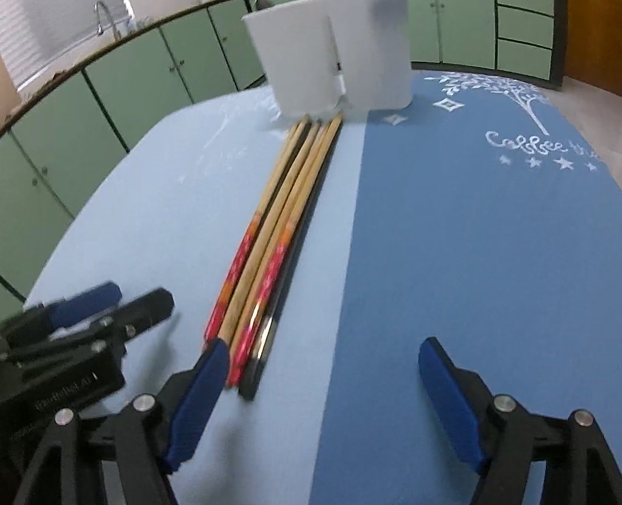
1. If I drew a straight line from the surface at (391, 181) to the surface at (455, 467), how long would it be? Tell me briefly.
It's about 17.5 cm.
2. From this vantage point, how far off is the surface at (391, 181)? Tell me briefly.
Roughly 20.1 cm.
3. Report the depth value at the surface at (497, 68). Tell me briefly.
Maybe 140.5 cm.
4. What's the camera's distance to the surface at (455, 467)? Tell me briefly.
The camera is 8.8 cm from the surface at (455, 467).
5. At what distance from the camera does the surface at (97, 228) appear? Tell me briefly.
I'd say 27.2 cm.
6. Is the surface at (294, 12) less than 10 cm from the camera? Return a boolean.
false
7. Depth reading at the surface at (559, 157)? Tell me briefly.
About 18.1 cm from the camera.
